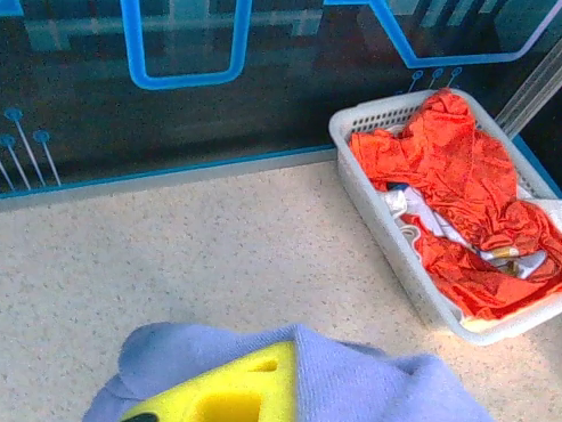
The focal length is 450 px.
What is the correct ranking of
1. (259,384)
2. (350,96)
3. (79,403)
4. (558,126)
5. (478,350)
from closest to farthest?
(259,384)
(79,403)
(478,350)
(350,96)
(558,126)

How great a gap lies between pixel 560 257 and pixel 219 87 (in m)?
0.484

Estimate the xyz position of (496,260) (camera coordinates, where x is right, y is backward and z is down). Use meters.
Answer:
(0.275, -0.557, 0.063)

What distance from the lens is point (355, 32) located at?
548 mm

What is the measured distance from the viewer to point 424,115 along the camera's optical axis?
636mm

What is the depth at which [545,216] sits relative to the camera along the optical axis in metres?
0.583

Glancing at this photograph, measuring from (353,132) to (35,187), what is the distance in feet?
1.448

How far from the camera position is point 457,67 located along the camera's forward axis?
670 millimetres

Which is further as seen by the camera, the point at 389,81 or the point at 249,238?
the point at 389,81

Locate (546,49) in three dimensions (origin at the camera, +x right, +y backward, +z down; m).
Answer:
(0.432, -0.699, -0.262)

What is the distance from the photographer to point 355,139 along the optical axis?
62.3cm

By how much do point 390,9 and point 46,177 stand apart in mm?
491

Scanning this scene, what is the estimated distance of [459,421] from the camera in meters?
0.061

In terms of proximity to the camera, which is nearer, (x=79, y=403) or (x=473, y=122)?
(x=79, y=403)

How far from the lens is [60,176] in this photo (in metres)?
0.596

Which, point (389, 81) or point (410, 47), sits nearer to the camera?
point (410, 47)

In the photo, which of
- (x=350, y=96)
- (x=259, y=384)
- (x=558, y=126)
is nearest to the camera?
(x=259, y=384)

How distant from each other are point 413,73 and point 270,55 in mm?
238

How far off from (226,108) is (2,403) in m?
0.414

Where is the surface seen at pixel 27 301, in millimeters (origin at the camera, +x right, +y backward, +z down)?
(-288, -510, 103)

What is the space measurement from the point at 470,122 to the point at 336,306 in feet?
1.122

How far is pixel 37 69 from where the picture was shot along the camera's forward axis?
454 millimetres

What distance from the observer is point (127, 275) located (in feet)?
1.796
